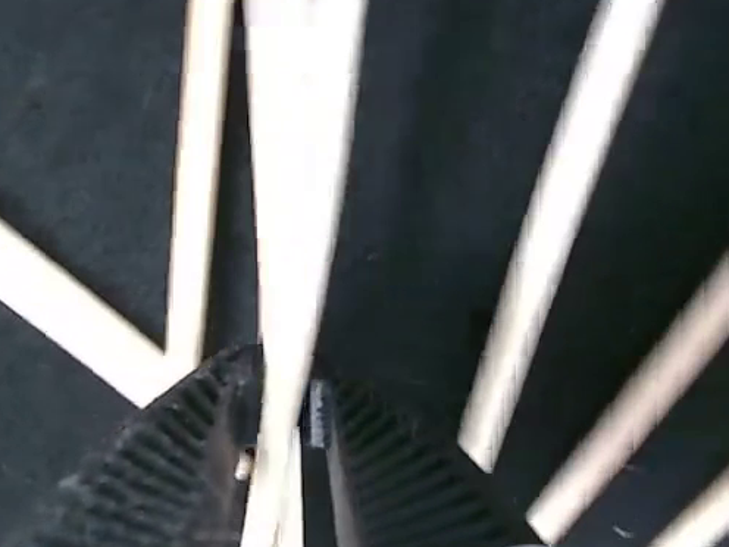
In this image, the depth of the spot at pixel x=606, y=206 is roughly 4.8 in.
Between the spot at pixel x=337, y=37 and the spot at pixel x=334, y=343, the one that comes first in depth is the spot at pixel x=337, y=37.
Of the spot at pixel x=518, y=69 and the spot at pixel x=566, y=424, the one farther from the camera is the spot at pixel x=566, y=424.
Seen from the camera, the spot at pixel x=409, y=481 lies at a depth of 3.8 in.
